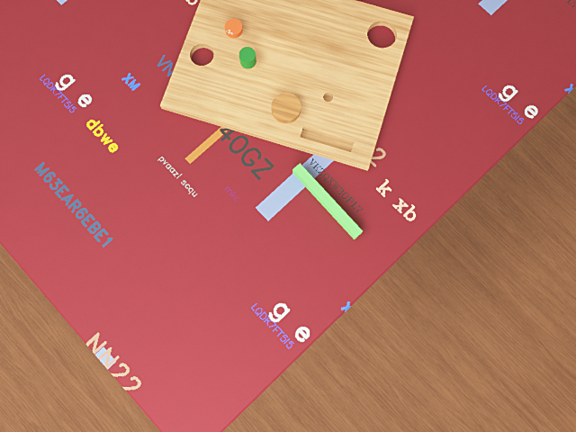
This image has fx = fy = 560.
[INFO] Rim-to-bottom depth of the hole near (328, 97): 0.007 m
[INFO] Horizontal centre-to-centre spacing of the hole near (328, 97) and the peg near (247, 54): 0.089 m
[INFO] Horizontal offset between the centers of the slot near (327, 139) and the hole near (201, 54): 0.154 m
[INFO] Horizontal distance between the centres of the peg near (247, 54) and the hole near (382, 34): 0.139 m
